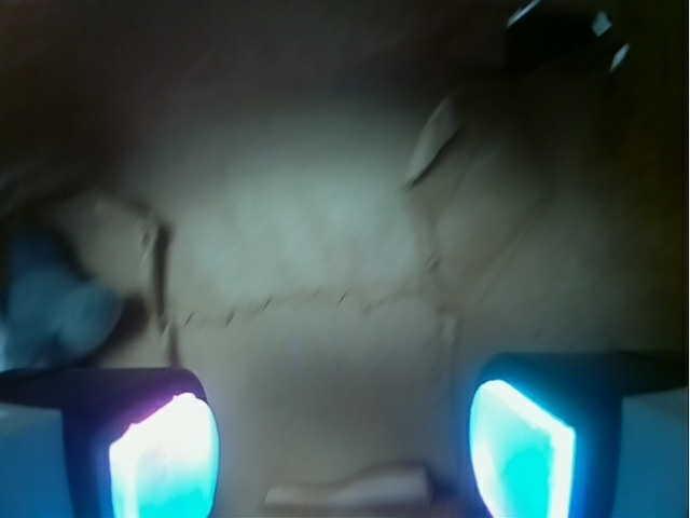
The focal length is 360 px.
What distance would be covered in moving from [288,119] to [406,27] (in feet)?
0.17

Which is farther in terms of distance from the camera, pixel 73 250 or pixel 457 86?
pixel 73 250

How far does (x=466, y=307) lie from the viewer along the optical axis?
4.91 inches

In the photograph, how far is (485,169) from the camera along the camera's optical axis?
0.12 meters

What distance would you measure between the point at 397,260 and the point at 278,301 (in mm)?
48

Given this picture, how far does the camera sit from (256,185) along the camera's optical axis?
0.14 m

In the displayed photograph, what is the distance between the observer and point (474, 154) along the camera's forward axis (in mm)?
120

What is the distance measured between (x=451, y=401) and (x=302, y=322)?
0.06 metres

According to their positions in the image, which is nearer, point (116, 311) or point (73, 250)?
point (116, 311)

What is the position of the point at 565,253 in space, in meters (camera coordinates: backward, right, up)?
(-0.119, 0.082, 0.004)

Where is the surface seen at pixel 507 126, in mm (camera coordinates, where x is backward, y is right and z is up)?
(-119, 61, 47)

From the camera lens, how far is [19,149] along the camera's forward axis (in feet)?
0.45

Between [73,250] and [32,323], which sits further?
[73,250]

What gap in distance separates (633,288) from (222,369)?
0.15m

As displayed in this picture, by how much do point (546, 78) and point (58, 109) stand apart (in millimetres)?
182

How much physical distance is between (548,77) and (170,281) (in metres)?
0.16

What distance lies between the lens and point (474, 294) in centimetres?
12.4

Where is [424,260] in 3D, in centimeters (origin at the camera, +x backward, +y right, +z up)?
(-12.7, 3.4, 0.2)

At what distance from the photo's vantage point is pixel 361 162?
0.437ft

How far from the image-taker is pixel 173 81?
13.0cm

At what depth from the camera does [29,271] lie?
0.414ft
